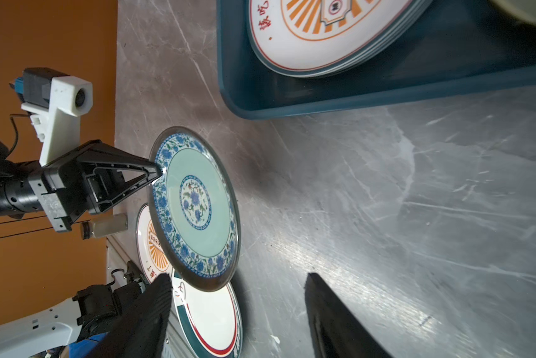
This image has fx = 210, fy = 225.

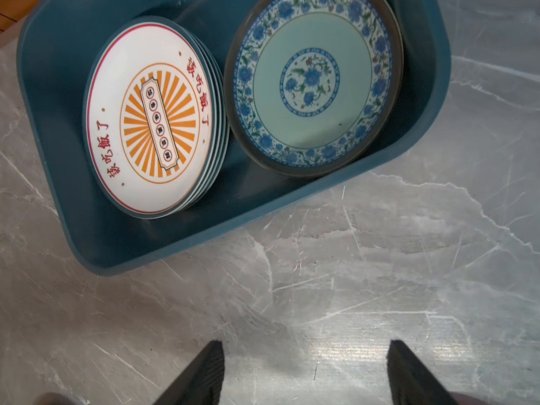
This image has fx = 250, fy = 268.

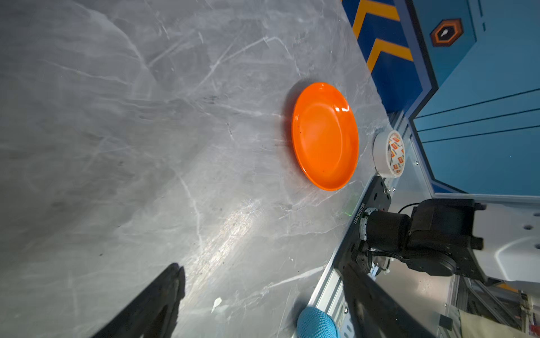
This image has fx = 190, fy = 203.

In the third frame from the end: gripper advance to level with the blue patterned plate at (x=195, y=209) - 113 millimetres
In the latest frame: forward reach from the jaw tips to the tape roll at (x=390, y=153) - 291 millimetres
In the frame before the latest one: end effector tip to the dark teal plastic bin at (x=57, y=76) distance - 366 millimetres
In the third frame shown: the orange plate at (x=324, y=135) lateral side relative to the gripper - Right
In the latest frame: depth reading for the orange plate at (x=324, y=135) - 300 millimetres
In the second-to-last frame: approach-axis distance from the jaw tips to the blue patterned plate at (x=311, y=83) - 176 millimetres
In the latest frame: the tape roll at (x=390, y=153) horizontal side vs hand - Right
